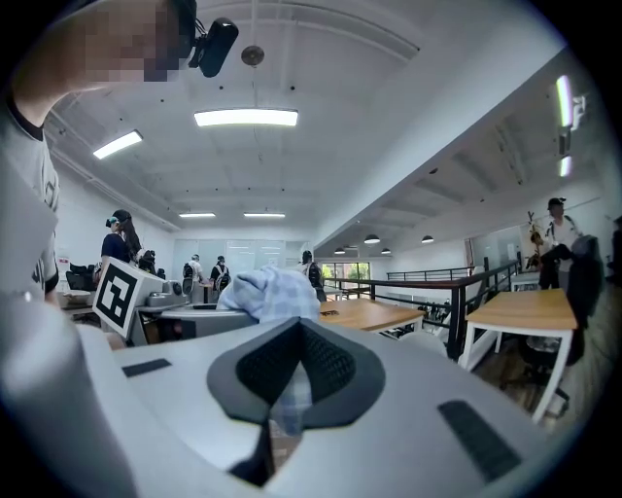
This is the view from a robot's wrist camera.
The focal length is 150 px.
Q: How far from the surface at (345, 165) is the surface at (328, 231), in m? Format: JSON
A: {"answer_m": 1.74}
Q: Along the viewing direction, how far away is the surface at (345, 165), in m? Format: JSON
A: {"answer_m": 2.86}
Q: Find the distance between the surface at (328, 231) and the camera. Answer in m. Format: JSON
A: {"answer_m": 3.99}
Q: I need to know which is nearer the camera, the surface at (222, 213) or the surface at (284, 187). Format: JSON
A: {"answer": "surface at (284, 187)"}
